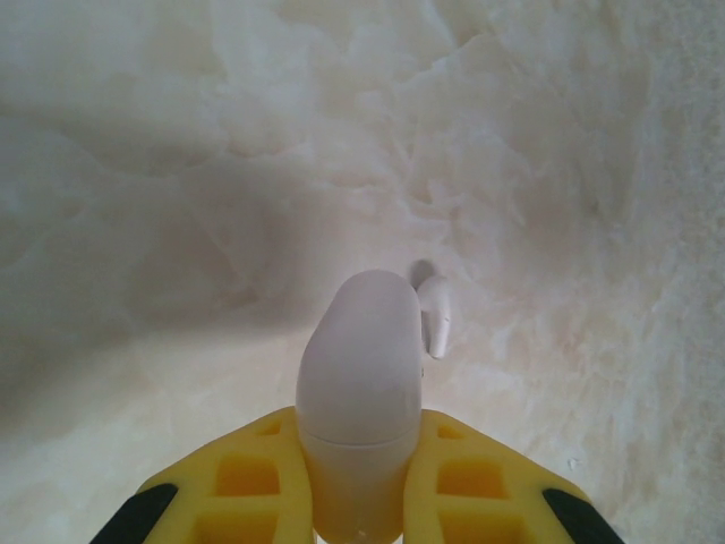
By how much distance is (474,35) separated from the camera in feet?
0.672

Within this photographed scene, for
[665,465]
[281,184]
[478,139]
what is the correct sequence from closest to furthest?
[281,184] → [478,139] → [665,465]

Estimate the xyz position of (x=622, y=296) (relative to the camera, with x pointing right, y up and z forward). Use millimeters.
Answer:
(181, -14, 299)

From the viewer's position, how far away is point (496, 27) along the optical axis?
0.216 meters

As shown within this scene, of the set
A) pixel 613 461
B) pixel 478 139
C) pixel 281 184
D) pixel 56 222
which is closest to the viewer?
pixel 56 222

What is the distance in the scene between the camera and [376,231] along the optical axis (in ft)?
0.547

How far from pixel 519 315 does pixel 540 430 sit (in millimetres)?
64

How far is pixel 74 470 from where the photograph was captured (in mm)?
107

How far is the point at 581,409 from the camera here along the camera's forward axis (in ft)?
0.857

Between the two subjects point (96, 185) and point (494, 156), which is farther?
point (494, 156)

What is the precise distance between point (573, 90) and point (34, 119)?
269 mm

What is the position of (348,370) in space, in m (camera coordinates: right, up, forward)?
(-0.001, -0.014, 0.068)

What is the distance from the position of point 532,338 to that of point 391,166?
0.123 metres

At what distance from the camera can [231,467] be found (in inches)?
2.76

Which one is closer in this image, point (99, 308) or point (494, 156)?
point (99, 308)

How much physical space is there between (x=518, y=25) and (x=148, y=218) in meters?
0.210

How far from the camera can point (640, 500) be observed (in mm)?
311

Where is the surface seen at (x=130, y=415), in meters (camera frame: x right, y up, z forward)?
(-0.058, -0.036, 0.115)

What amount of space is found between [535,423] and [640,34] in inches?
11.68

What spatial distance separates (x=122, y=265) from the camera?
0.375 ft

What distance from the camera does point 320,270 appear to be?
0.151 metres

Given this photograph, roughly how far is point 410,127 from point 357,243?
5.5cm

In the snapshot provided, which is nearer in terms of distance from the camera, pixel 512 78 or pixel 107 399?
pixel 107 399
